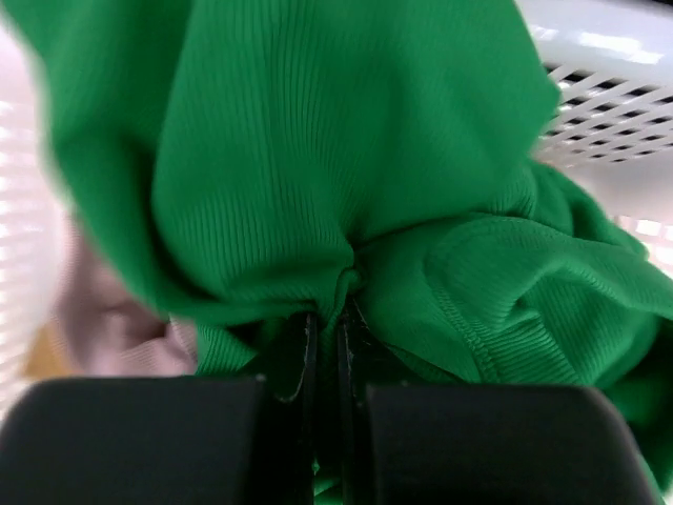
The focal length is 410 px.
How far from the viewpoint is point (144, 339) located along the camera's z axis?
0.171 metres

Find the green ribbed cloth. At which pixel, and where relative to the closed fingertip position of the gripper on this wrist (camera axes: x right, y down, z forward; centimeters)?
[347, 158], offset (0.4, -4.1, -6.0)

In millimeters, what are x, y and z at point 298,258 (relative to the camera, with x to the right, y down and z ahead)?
(-10, 0, 99)

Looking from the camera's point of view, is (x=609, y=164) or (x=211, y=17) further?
(x=609, y=164)

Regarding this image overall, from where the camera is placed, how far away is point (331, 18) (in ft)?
0.226

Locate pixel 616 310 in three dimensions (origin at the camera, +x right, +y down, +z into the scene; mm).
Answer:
(72, 14, 105)

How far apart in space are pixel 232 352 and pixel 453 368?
2.27 inches

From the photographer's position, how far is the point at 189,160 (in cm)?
8.9

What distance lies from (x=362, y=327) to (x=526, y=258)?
0.046m

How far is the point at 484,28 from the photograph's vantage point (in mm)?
78

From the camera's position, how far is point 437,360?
10.9 centimetres

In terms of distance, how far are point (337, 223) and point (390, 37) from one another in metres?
0.044

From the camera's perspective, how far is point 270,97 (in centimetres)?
7.7

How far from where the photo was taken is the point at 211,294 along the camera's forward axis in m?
0.102

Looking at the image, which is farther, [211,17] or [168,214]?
[168,214]

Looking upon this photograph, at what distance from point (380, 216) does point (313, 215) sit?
2.0 cm

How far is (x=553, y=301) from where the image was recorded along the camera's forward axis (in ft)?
0.350
